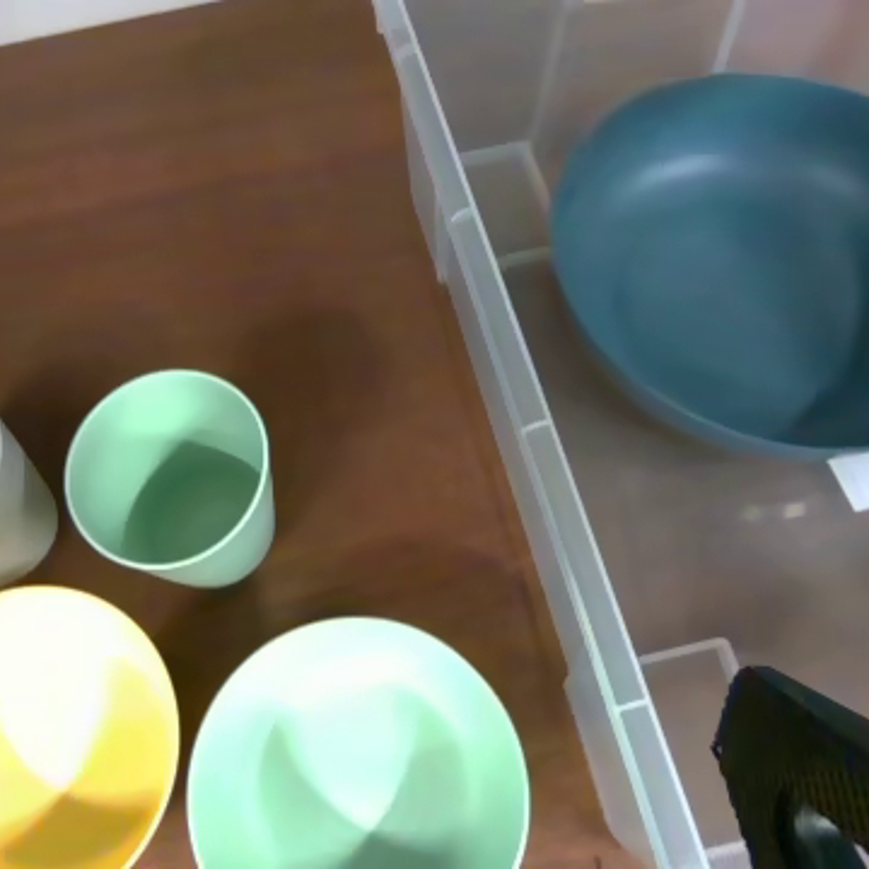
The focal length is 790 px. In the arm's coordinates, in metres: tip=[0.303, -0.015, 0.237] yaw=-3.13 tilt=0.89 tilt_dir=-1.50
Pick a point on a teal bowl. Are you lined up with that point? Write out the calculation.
Teal bowl: pixel (360, 773)
Going straight down, the gripper lands at: (391, 773)
Gap right in the picture: about -0.012 m
Gap up in the picture: about 0.000 m
Picture right, in the arm's axes = (cos(yaw), sin(yaw)) = (cos(-3.13), sin(-3.13)) = (-1.000, -0.012)
Picture up, in the arm's axes = (-sin(yaw), cos(yaw)) = (0.012, -1.000)
Move = gap right * picture right + gap up * picture up = -0.012 * (-1.000, -0.012) + 0.000 * (0.012, -1.000) = (0.012, 0.000) m
Target = tip + move = (0.303, -0.015) + (0.012, 0.000) = (0.315, -0.015) m
Distance to move = sqrt(0.012^2 + 0.000^2) = 0.012 m
Lined up (within 0.02 m)? 0.012 < 0.02, so yes
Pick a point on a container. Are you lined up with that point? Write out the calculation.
Container: pixel (720, 568)
Going straight down, the gripper lands at: (391, 773)
Gap right in the picture: about 0.146 m
Gap up in the picture: about 0.085 m
Picture right, in the arm's axes = (cos(yaw), sin(yaw)) = (cos(-3.13), sin(-3.13)) = (-1.000, -0.012)
Picture up, in the arm's axes = (-sin(yaw), cos(yaw)) = (0.012, -1.000)
Move = gap right * picture right + gap up * picture up = 0.146 * (-1.000, -0.012) + 0.085 * (0.012, -1.000) = (-0.145, -0.087) m
Target = tip + move = (0.303, -0.015) + (-0.145, -0.087) = (0.158, -0.102) m
Distance to move = sqrt((-0.145)^2 + (-0.087)^2) = 0.169 m
Lined up (within 0.02 m)? 0.169 >= 0.02, so no
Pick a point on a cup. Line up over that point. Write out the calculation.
Cup: pixel (167, 483)
Going straight down, the gripper lands at: (391, 773)
Gap right in the picture: about -0.102 m
Gap up in the picture: about 0.122 m
Picture right, in the arm's axes = (cos(yaw), sin(yaw)) = (cos(-3.13), sin(-3.13)) = (-1.000, -0.012)
Picture up, in the arm's axes = (-sin(yaw), cos(yaw)) = (0.012, -1.000)
Move = gap right * picture right + gap up * picture up = -0.102 * (-1.000, -0.012) + 0.122 * (0.012, -1.000) = (0.103, -0.121) m
Target = tip + move = (0.303, -0.015) + (0.103, -0.121) = (0.406, -0.136) m
Distance to move = sqrt(0.103^2 + (-0.121)^2) = 0.159 m
Lined up before the move (within 0.02 m)? 0.159 >= 0.02, so no
